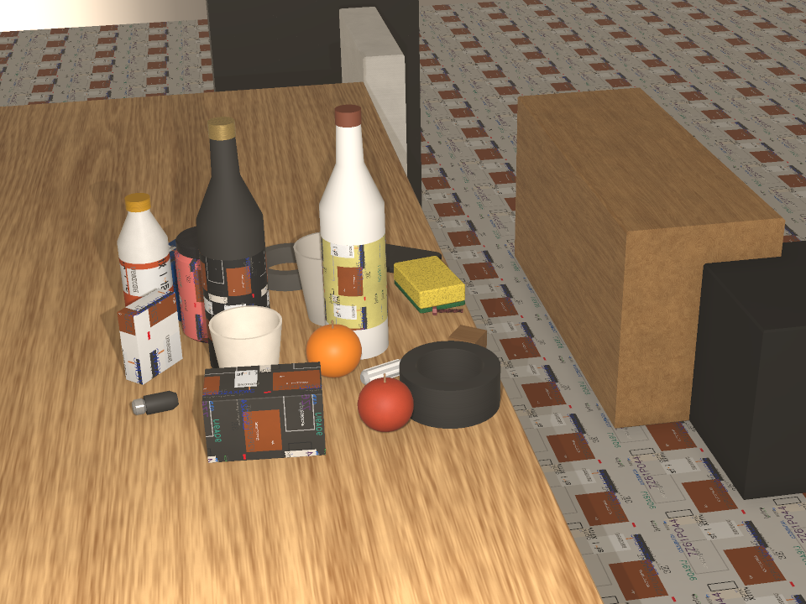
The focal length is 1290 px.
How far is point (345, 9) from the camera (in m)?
3.18
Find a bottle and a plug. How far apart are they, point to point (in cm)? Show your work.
Bottle: pixel (229, 233), depth ~ 143.1 cm
Plug: pixel (155, 403), depth ~ 143.1 cm
Gap across the image ~ 20.5 cm
Depth gap = 143.1 - 143.1 = 0.0 cm
Distance = sqrt(gap across the image**2 + depth gap**2) = sqrt(20.5**2 + 0.0**2) = 20.5 cm
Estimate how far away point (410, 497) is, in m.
1.29
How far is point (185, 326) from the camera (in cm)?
159.0
